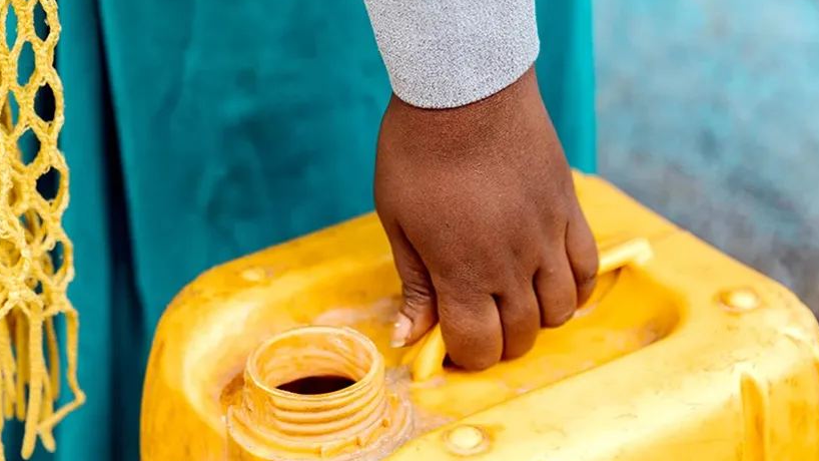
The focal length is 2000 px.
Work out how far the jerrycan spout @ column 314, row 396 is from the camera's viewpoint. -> 0.762 meters
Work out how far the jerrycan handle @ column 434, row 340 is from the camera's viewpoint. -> 0.803 meters
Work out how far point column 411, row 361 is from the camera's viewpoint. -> 0.822 meters
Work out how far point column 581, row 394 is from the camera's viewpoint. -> 0.783 meters
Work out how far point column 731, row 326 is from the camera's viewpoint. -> 0.821 meters
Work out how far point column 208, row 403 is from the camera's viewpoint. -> 0.812 meters
